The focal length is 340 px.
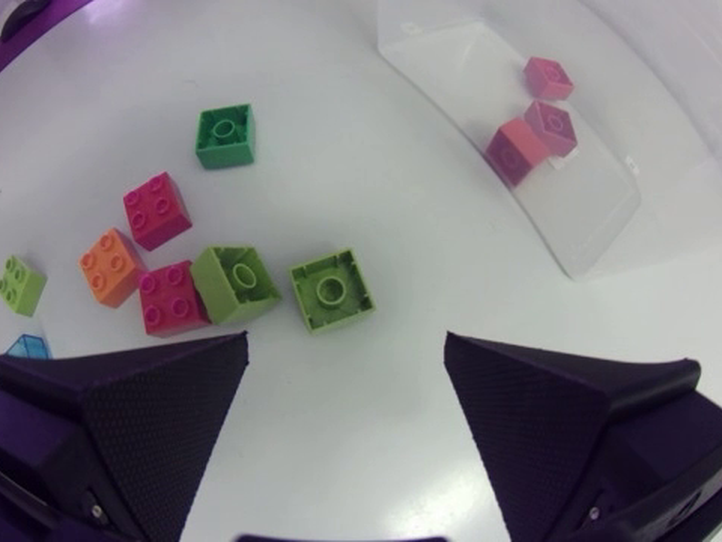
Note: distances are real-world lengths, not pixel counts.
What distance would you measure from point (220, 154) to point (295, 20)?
164 mm

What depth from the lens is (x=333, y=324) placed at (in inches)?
5.82

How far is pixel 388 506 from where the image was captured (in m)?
0.148

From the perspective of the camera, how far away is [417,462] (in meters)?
0.156

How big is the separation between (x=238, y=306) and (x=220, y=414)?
0.057m

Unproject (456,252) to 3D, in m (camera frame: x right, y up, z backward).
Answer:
(0.054, 0.010, -0.188)

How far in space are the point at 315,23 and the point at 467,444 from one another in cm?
32.5

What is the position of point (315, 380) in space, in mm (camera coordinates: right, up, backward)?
(-22, -54, -163)

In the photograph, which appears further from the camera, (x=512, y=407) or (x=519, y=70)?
(x=519, y=70)

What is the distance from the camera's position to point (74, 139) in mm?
188

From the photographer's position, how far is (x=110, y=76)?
0.207m

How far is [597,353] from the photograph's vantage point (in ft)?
0.586

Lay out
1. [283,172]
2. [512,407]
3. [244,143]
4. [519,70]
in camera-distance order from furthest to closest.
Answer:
[283,172] > [244,143] > [519,70] > [512,407]

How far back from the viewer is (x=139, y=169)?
185mm

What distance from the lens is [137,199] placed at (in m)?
0.156

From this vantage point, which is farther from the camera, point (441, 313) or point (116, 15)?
point (116, 15)

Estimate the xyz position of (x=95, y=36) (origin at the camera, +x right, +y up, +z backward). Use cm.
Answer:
(-29.6, 25.7, -22.4)

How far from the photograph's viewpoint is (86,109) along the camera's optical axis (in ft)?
0.644

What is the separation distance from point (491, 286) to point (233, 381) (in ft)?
0.475

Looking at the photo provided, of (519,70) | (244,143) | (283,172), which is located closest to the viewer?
(519,70)

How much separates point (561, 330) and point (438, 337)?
0.082 meters

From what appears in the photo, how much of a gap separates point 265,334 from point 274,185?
0.084 meters

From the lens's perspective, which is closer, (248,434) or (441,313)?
(248,434)
